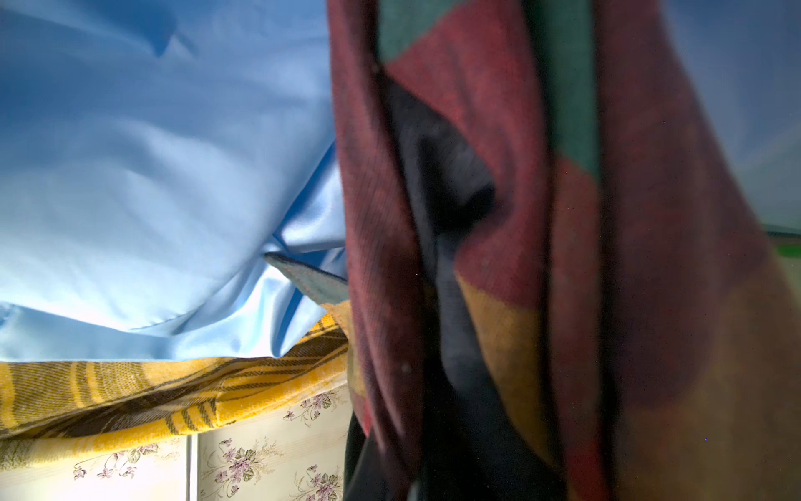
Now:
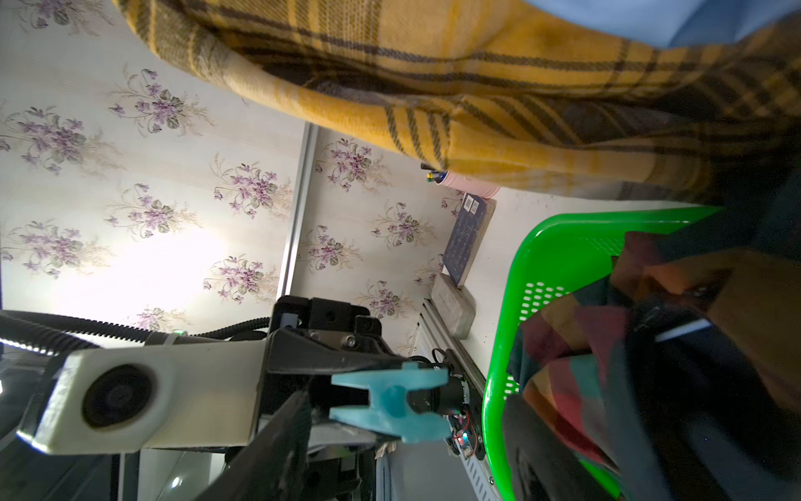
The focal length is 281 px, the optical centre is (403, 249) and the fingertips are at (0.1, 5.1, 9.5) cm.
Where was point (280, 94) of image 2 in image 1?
[77, 451]
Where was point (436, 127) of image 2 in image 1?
[206, 412]
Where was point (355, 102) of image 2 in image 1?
[141, 426]
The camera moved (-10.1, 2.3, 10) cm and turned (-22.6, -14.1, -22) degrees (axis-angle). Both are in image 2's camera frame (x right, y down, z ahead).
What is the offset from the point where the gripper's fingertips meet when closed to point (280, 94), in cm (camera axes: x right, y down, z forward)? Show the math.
In image 1: (77, 451)
Lens distortion: small, but non-square pixels can throw off triangulation
Depth ≈ 11.2 cm
Right of the camera ≈ -4.9 cm
Down from the camera ≈ -5.8 cm
Offset = (right, down, depth) − fingertips = (-4.9, -5.8, 11.2) − (0.1, 5.1, 9.5) = (-5.0, -10.9, 1.7) cm
Is that point where the fingertips would close? no
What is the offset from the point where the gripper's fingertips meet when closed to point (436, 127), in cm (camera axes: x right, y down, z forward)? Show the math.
In image 1: (206, 412)
Lens distortion: small
Corrected for the turn = (206, 412) rotated by (22.6, 14.1, 22) degrees = (289, 223)
Shift in x = 289 − 436 = -147 px
Pixels from centre = 289 − 403 = -114 px
Depth = (focal length × move right − pixels from centre × move ahead) ÷ shift = (281 × (-10.1) − (-114) × 10) ÷ (-147) = (-2838.1 − (-1140)) ÷ (-147) = -1698.1 ÷ (-147) = 11.6 cm
Right of the camera ≈ 1.4 cm
Down from the camera ≈ -4.7 cm
Offset = (right, down, depth) − fingertips = (1.4, -4.7, 11.6) − (0.1, 5.1, 9.5) = (1.3, -9.8, 2.1) cm
Is that point where the fingertips would close? no
